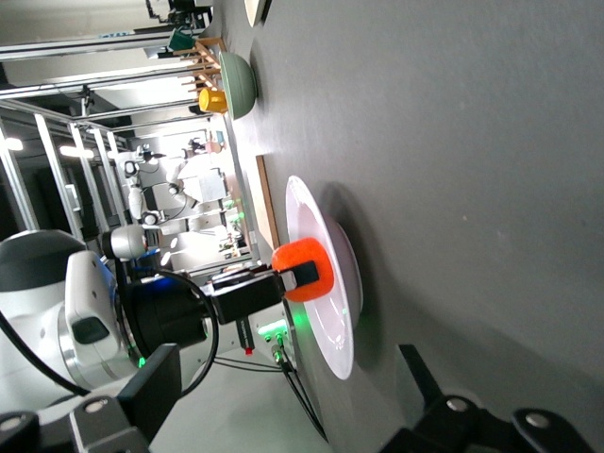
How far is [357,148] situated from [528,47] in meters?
0.172

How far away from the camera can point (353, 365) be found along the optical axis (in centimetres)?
44.6

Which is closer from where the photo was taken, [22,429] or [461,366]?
[22,429]

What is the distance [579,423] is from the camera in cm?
13.9

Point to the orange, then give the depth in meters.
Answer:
(321, 257), 0.368 meters

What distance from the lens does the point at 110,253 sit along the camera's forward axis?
355mm

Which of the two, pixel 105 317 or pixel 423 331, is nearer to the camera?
pixel 423 331

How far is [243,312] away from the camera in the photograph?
348mm

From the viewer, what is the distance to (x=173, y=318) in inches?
14.11

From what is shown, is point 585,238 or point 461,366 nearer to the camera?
point 585,238

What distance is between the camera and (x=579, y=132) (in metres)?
0.116

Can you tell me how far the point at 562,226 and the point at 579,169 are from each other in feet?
0.071

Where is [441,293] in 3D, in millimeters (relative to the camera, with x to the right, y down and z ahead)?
(81, 39, 217)

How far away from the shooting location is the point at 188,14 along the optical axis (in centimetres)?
136.6

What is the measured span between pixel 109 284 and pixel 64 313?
44 millimetres

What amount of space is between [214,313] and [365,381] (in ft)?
0.613

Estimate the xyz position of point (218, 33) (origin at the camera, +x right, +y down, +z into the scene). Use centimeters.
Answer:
(-29.6, -66.5, 124.0)

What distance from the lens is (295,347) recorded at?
946mm
